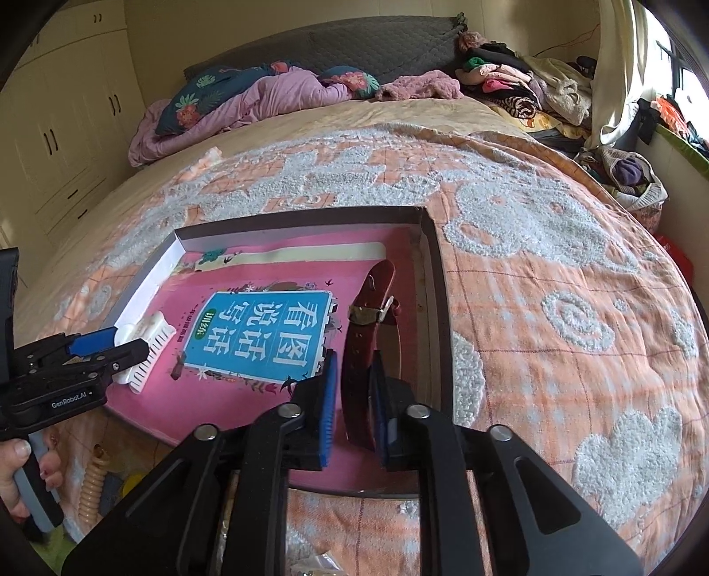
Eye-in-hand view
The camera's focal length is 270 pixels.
Need the closer of the spot at pixel x=353, y=503 and the spot at pixel x=148, y=162 to the camera.
The spot at pixel x=353, y=503
please estimate depth for the spot at pixel x=340, y=178
Measure in inches.
Approx. 15.7 inches
Of the two, the spot at pixel x=244, y=73 and the spot at pixel x=363, y=162, which one is farther back?
The spot at pixel x=244, y=73
please estimate depth for the spot at pixel x=165, y=344
Measure in inches.
Approx. 7.9 inches
Distance from the spot at pixel x=363, y=162 to the spot at pixel x=244, y=73? Measure in inches.
Approx. 52.4 inches
What's the camera's distance to the spot at pixel x=334, y=244? Measure in inches.
Approx. 10.5 inches
